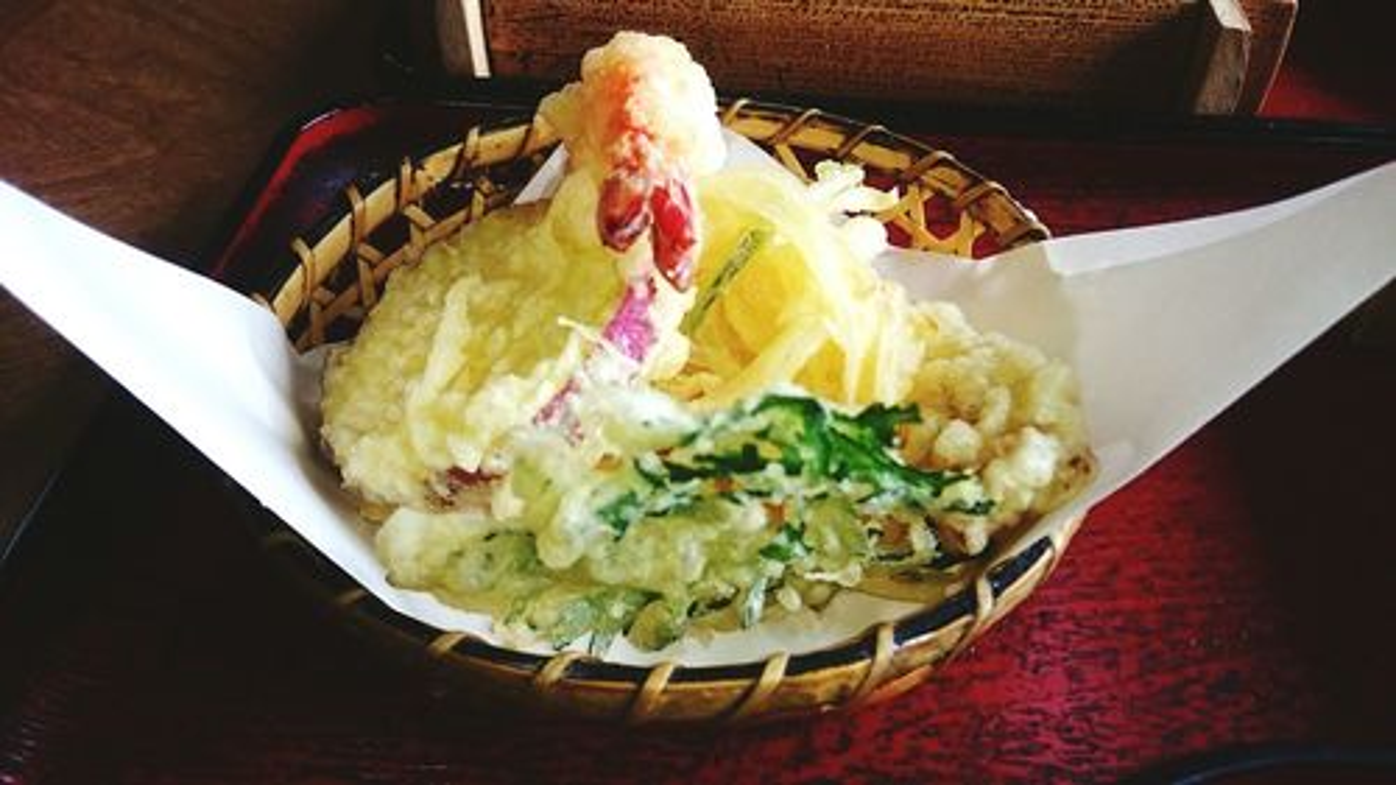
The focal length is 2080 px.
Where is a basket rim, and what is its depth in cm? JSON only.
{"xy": [677, 677], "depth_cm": 43.6}
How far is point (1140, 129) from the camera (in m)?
0.61
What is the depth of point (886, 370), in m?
0.49
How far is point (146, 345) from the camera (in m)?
0.47
